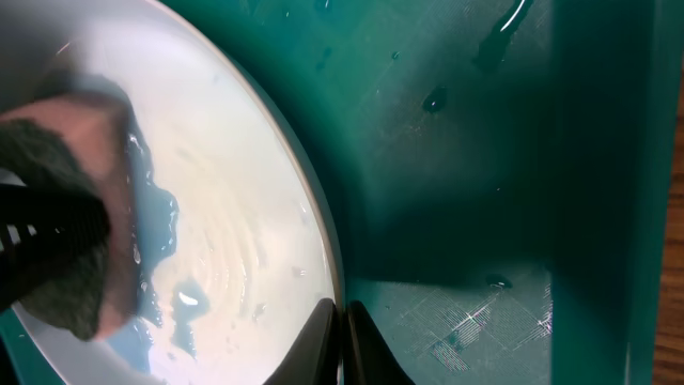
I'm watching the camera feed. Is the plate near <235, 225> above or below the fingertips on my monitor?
Above.
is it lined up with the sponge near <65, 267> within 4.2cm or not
No.
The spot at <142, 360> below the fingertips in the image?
Yes.
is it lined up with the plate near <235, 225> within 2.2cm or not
No.
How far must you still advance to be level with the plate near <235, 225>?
3.4cm.
